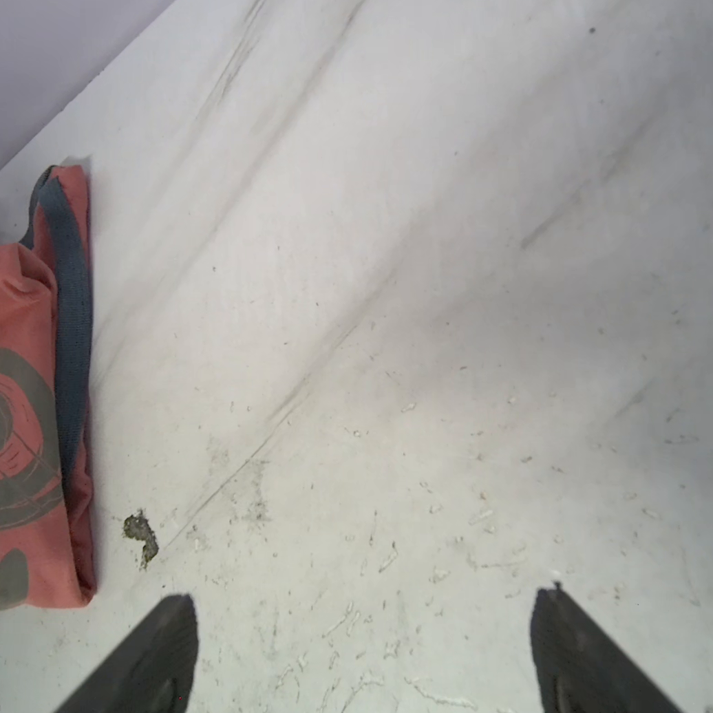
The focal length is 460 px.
### How far up or down in the gripper frame must the TCP shift to be aligned with the marble at pixel (552, 236)? Answer in a sentence.
On the wrist cam picture, the marble at pixel (552, 236) is away from where the fingers aim, vertically, by 5.6 cm up.

### How far must you still advance to be level with the marble at pixel (552, 236)? Answer in a sentence.
Along the tool axis, the marble at pixel (552, 236) sits beyond the tool tip by 7.8 cm.

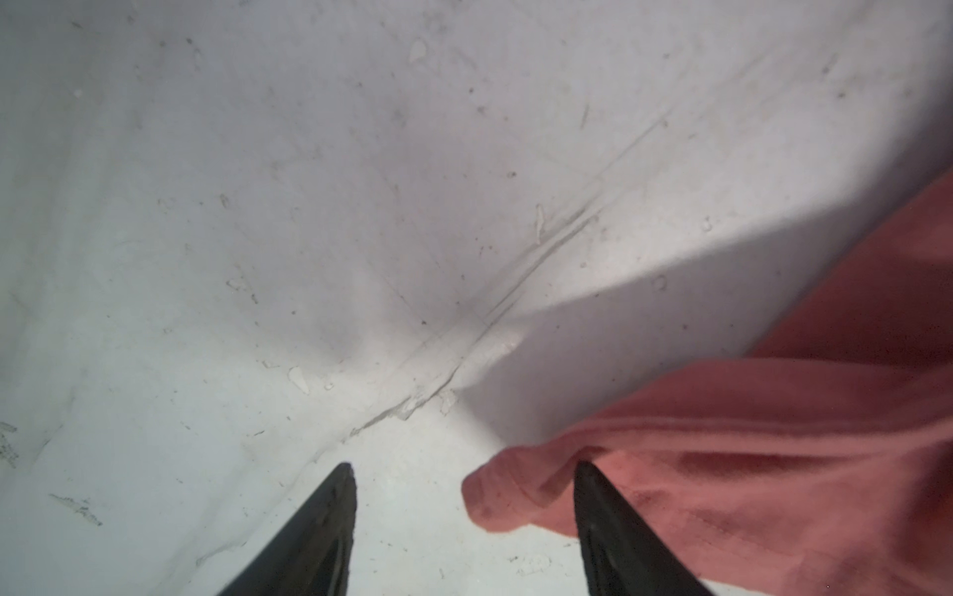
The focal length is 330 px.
### How far up or down in the gripper frame must the TCP shift to be aligned with the red cloth at pixel (779, 458)? Answer in a sentence.
On the wrist cam picture, the red cloth at pixel (779, 458) is away from where the fingers aim, vertically, by 0.8 cm up.

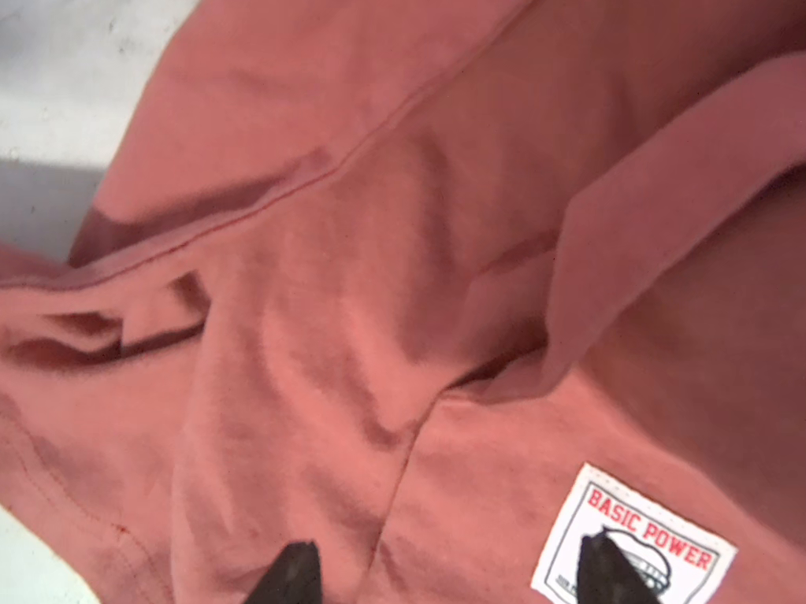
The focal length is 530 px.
### How far up or down in the gripper frame must the TCP shift to be aligned with the red cloth at pixel (397, 300)? Answer in a sentence.
On the wrist cam picture, the red cloth at pixel (397, 300) is away from where the fingers aim, vertically, by 1.8 cm up.

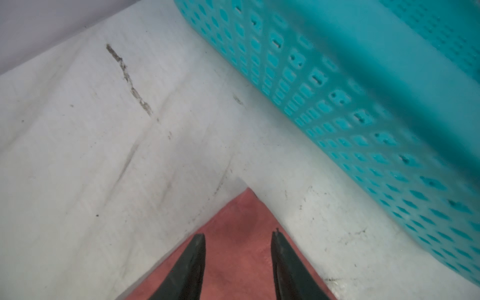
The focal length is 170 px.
### How far up or down in the gripper frame must the TCP shift to be aligned with the teal basket at pixel (367, 70)? Answer in a sentence.
On the wrist cam picture, the teal basket at pixel (367, 70) is away from where the fingers aim, vertically, by 8.5 cm up.

